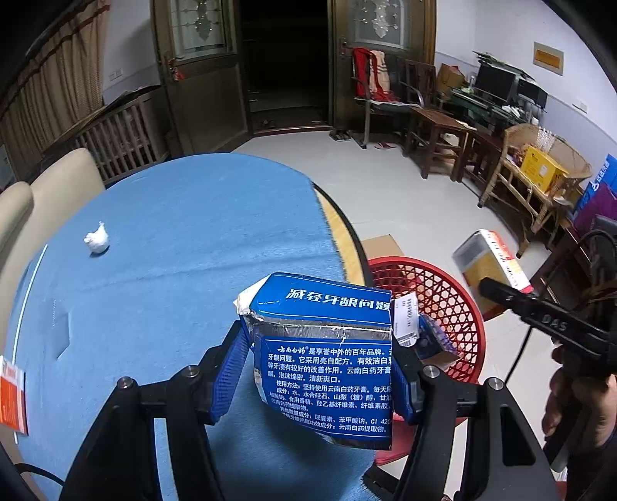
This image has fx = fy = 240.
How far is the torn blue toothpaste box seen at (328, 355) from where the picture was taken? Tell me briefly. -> The camera is 9 cm from the torn blue toothpaste box seen at (328, 355).
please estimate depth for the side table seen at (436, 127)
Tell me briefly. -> Looks like 130 cm.
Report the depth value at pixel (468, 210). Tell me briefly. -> That's 138 cm.
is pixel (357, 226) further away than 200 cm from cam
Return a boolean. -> false
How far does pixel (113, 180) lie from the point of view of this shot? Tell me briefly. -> It's 155 cm away.
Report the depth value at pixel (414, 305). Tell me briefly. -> I'd say 35 cm.
